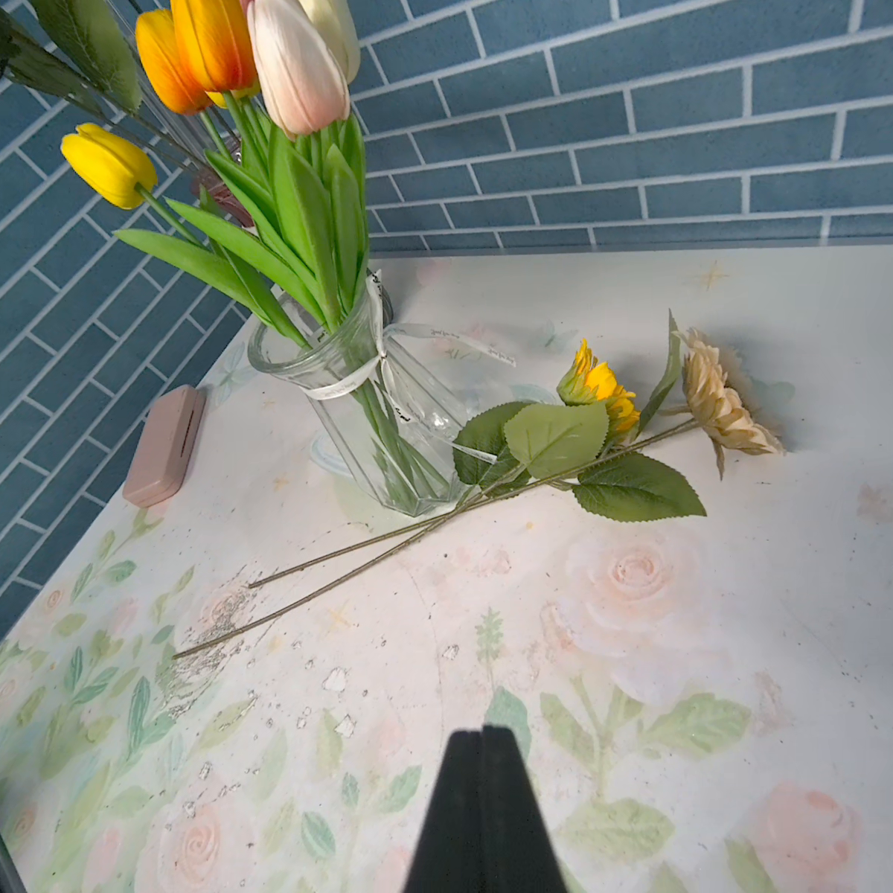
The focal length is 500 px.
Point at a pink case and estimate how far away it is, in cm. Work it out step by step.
Location: (172, 426)
Edge pixels: (144, 507), (187, 385)
Apparent size = √((187 - 144)² + (507 - 385)²) = 129 px
Real size ≈ 16.1 cm
Distance = focal length × real size / apparent size = 500 × 16.1 / 129 = 62.4 cm
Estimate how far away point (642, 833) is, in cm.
27.5
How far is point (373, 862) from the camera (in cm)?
32.1
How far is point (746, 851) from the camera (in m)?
0.254
